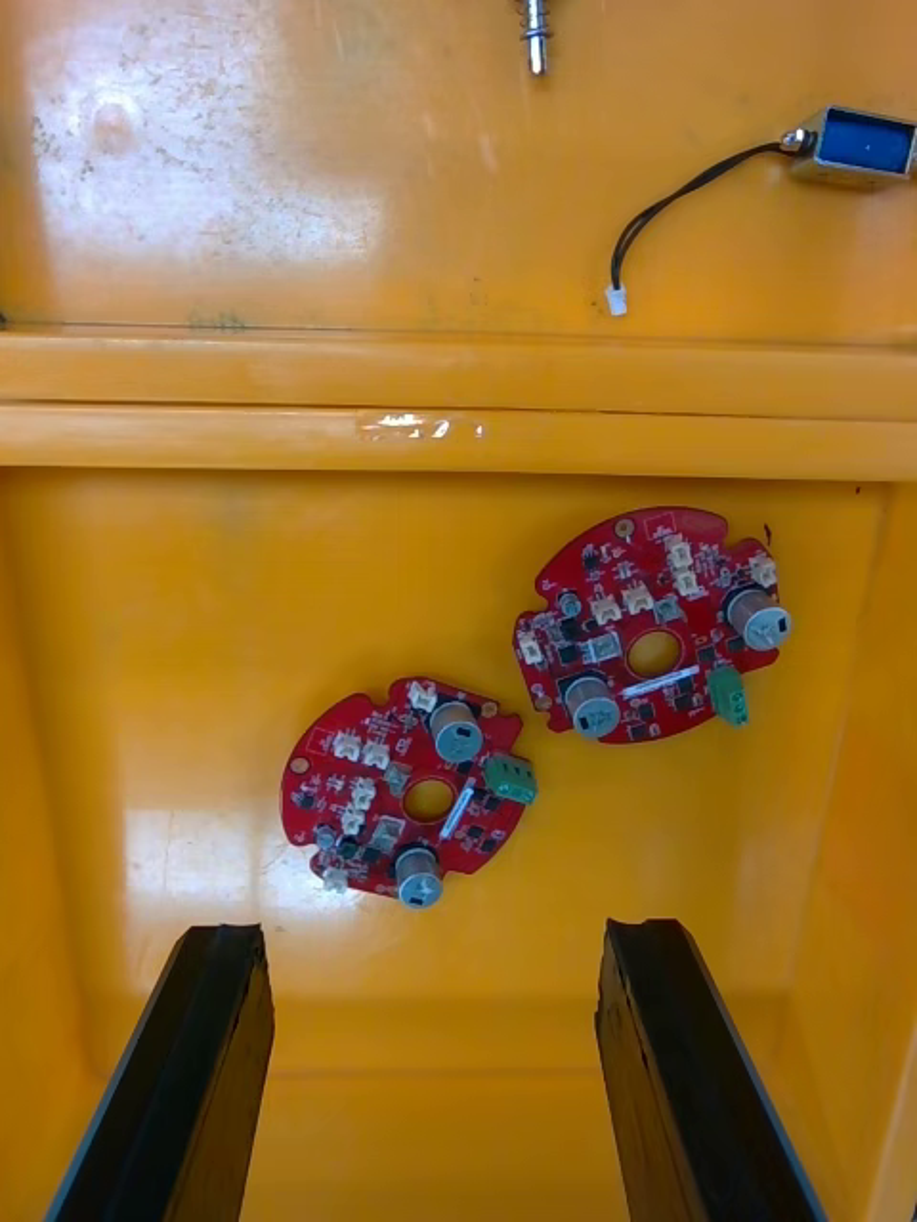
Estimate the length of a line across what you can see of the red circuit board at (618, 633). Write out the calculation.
Real size ≈ 8.8 cm
Opposite edges: (522, 666), (774, 582)
Size in pixels = √((774 - 522)² + (666 - 582)²) = 266 px
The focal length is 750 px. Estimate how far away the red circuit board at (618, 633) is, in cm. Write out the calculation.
Distance = focal length · real size / size in pixels = 750 · 8.8 / 266 = 24.8 cm
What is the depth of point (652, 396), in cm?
18.1
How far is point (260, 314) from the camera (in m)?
0.23
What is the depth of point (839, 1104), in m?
0.28
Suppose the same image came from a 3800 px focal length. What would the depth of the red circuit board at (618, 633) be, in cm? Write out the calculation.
Distance = focal length · real size / size in pixels = 3800 · 8.8 / 266 = 125.7 cm
